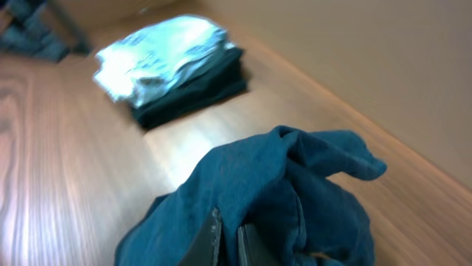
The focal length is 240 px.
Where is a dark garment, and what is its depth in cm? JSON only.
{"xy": [222, 83], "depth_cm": 50.4}
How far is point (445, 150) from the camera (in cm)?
36.1
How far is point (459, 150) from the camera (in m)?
0.34
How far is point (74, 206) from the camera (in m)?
0.38
